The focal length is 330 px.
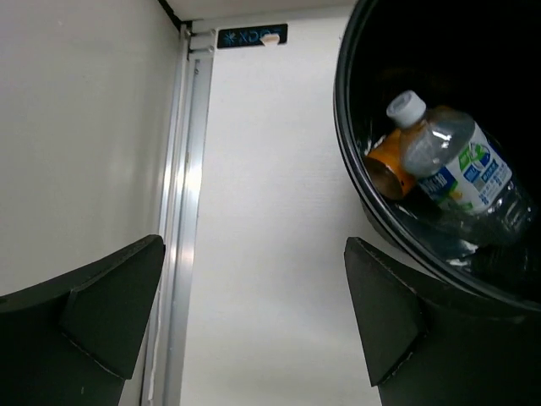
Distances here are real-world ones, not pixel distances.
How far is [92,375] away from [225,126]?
0.429 m

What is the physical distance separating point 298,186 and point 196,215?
15.4cm

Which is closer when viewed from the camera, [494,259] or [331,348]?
[494,259]

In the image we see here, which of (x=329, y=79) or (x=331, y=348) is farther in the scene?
(x=329, y=79)

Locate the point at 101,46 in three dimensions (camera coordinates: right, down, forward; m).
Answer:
(-0.194, -0.189, 0.390)

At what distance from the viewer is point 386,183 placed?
0.357 m

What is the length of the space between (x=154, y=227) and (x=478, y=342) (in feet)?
1.633

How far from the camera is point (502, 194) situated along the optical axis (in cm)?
31.4

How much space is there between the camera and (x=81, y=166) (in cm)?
37.2

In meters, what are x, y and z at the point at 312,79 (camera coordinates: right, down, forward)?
(0.068, -0.179, 0.466)

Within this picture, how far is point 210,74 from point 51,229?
1.039ft

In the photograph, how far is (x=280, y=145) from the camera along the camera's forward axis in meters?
0.464

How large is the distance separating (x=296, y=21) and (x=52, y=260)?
1.464ft

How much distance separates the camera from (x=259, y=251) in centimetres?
45.0

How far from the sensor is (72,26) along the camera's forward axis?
0.349 meters

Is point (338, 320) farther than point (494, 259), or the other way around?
point (338, 320)

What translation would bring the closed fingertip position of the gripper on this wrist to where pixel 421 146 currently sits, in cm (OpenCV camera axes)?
(14.6, -7.0, 14.6)

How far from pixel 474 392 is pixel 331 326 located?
1.236 ft

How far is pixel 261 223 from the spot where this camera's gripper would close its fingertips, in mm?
305

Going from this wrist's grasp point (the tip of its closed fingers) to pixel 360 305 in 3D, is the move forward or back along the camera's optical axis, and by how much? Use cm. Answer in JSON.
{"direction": "back", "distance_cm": 2.5}

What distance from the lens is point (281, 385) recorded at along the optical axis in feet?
1.376

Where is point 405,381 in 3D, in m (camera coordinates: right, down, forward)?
(0.036, 0.045, 0.085)

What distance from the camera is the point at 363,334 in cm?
12.0

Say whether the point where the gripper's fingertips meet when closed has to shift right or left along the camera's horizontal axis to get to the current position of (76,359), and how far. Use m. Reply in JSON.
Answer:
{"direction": "left", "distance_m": 0.043}

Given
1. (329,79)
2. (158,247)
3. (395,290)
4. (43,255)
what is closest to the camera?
(395,290)

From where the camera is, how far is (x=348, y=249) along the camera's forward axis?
0.143 metres

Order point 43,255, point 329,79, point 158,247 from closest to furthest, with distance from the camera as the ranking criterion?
point 158,247
point 43,255
point 329,79
